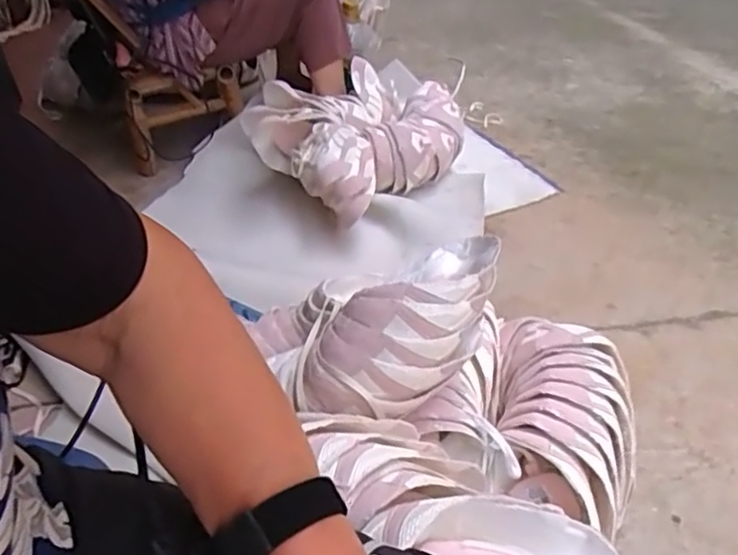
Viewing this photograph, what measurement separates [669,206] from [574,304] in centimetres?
47.2

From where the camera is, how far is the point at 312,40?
156.3 centimetres

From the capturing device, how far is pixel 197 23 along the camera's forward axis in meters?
1.405

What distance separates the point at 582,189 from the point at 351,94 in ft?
1.963

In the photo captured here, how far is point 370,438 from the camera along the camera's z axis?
59.5cm

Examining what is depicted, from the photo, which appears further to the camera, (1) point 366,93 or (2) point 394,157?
(1) point 366,93

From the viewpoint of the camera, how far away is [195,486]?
0.304 meters

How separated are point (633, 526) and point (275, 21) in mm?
1325

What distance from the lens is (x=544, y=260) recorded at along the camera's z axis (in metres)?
1.217

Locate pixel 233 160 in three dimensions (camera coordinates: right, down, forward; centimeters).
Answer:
(-33.8, -29.1, 158.2)

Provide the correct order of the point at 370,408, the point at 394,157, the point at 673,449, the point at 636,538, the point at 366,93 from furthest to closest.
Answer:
the point at 366,93 > the point at 394,157 > the point at 673,449 > the point at 636,538 > the point at 370,408

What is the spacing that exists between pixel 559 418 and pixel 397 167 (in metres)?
0.768

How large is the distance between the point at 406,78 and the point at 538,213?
619 mm

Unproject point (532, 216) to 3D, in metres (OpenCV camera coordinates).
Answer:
(0.359, -0.134, 1.408)

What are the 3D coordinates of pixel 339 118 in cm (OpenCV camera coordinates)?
(-6.8, -36.6, 146.7)

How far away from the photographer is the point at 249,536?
0.284 meters

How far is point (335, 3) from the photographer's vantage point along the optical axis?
1514 mm

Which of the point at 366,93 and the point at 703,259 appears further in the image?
the point at 366,93

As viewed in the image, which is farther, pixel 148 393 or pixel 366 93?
pixel 366 93

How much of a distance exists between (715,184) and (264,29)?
1.139m

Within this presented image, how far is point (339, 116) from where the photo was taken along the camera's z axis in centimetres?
146.9

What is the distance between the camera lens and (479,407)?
807 millimetres

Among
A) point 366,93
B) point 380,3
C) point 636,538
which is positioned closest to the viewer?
point 636,538
